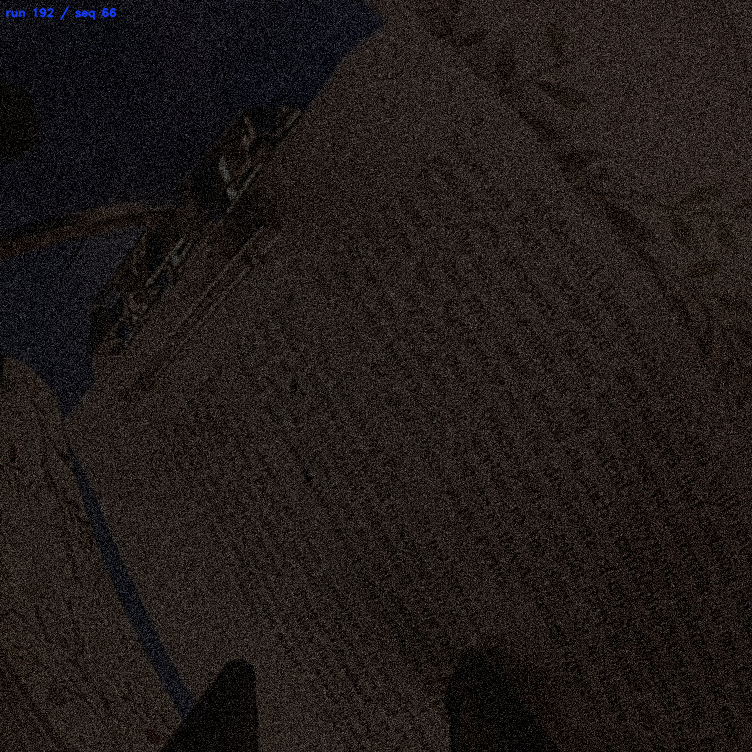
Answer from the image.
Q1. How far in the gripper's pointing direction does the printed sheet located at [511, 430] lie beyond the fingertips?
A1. 1.3 cm

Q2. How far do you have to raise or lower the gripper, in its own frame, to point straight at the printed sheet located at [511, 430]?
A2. Up by 4.5 cm

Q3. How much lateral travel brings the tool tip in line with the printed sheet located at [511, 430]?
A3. Right by 2.4 cm

